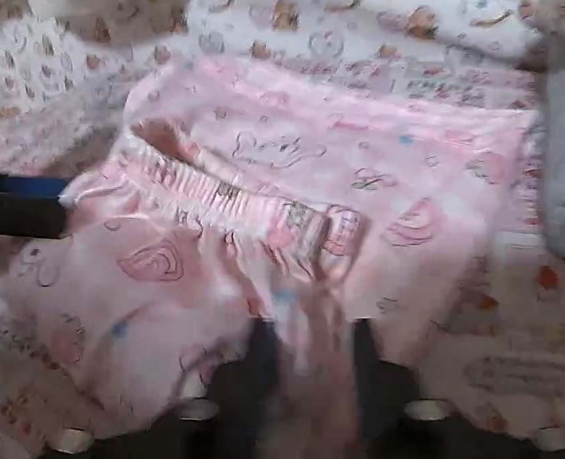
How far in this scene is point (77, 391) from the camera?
0.152 metres

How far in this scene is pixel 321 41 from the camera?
368 millimetres

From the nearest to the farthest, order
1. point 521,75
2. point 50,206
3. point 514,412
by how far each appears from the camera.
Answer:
point 514,412 → point 50,206 → point 521,75

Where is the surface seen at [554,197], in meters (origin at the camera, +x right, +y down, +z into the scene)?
(0.113, -0.013, 0.146)

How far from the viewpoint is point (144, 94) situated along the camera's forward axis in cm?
27.8

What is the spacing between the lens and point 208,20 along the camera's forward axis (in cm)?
39.5

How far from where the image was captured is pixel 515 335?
0.138 meters

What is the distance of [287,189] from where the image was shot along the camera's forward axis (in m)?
0.203

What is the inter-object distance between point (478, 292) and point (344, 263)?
57 millimetres

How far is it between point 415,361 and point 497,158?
117mm

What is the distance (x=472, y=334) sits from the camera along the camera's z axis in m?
0.143

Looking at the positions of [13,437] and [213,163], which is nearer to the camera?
[13,437]

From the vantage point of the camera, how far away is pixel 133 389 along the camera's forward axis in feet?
0.467

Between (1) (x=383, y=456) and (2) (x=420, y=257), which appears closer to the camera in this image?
(1) (x=383, y=456)

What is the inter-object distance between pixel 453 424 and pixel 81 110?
42.6 cm

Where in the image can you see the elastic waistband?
[237,201]

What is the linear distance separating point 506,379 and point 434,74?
0.848ft

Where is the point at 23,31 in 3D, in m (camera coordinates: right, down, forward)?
(-0.403, -0.299, 0.494)
